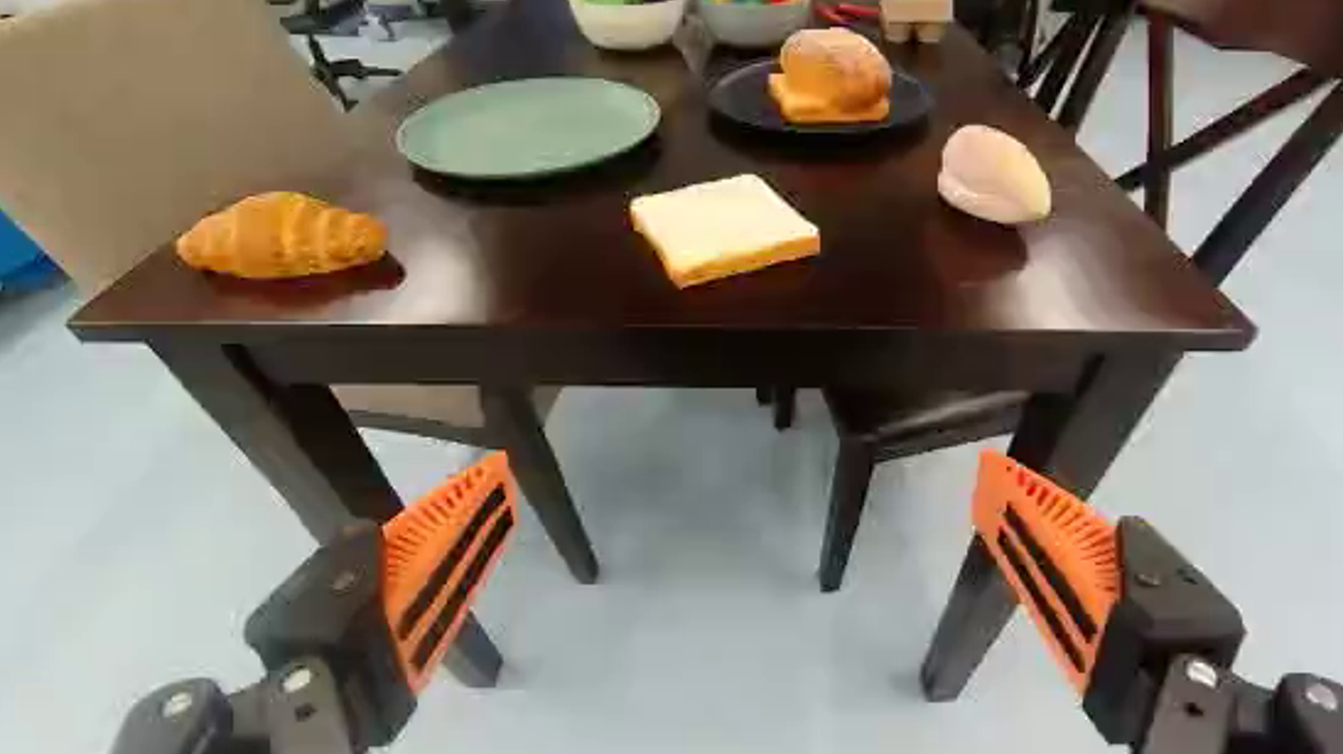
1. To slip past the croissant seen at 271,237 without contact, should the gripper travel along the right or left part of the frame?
right
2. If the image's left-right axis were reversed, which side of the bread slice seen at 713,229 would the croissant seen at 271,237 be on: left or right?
right
